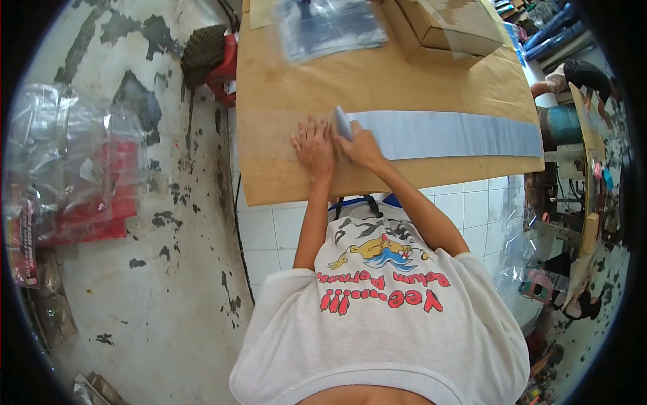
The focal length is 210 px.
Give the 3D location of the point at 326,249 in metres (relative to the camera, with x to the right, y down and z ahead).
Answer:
(0.012, 0.090, 0.364)

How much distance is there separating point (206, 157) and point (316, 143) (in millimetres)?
923

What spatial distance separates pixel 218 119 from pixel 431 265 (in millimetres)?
1426

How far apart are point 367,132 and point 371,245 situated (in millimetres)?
235

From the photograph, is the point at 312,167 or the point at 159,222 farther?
the point at 159,222

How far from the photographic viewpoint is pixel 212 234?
1.100m

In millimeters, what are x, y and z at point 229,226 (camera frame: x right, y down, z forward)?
(-620, 187, 1322)

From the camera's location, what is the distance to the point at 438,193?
1.352m

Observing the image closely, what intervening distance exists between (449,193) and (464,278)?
52.96 inches

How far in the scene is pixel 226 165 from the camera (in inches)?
51.50

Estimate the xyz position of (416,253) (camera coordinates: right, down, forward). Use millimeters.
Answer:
(145, 81, 277)

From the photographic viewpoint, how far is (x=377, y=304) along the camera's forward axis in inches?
7.87

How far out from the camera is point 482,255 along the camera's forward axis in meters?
1.326

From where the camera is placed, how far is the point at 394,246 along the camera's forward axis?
31.6 centimetres

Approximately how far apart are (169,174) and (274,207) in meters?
0.773

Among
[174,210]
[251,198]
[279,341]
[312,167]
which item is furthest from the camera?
[174,210]

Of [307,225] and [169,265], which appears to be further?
[169,265]

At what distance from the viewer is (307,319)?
0.214 m

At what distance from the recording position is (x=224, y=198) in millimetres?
1284

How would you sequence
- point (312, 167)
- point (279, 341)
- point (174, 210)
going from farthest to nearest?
point (174, 210), point (312, 167), point (279, 341)

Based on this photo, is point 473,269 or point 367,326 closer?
point 367,326

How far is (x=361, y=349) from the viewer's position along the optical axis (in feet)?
0.514

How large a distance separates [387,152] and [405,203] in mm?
163
